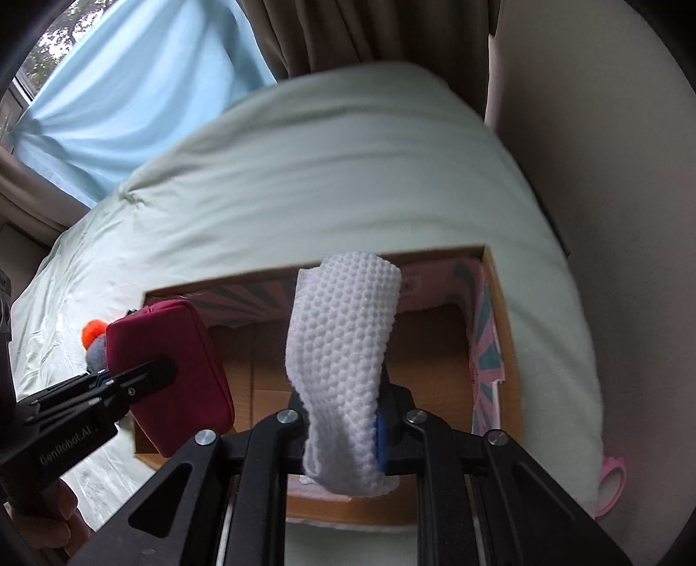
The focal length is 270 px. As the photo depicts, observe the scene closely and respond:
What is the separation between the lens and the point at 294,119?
39.9 cm

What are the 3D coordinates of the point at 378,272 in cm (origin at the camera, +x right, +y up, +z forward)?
(1.3, 1.1, 11.5)

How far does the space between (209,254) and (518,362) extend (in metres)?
0.407

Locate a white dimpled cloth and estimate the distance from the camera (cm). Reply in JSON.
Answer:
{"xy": [344, 344], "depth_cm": 9.9}

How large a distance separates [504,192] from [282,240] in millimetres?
284

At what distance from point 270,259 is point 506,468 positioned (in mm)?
313

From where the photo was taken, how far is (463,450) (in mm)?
66

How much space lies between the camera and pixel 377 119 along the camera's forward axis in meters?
0.358

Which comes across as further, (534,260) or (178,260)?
(178,260)

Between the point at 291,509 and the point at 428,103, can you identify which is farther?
the point at 428,103

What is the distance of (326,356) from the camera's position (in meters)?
0.097

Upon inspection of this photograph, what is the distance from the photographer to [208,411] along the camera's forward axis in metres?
0.154

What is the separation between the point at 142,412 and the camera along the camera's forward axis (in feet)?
0.385

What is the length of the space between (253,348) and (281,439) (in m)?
0.219

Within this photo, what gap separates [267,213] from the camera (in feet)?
1.127

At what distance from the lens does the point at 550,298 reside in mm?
213

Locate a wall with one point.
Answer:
[609,174]

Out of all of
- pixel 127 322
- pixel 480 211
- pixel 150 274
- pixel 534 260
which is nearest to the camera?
pixel 127 322

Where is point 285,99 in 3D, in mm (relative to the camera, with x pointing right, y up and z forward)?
(-121, 379, 398)
